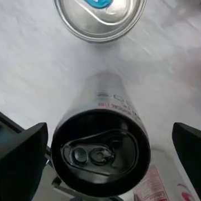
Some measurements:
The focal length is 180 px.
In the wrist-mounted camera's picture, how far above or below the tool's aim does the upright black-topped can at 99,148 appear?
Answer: In the gripper's frame, the upright black-topped can at 99,148 sits relative to its pointing line, up or down, at 2mm down.
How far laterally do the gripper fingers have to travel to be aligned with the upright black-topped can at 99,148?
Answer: The lateral offset of the upright black-topped can at 99,148 from the gripper fingertips is 9mm left.
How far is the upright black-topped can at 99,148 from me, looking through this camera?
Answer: Relative to the camera, the upright black-topped can at 99,148 sits at a depth of 97mm.
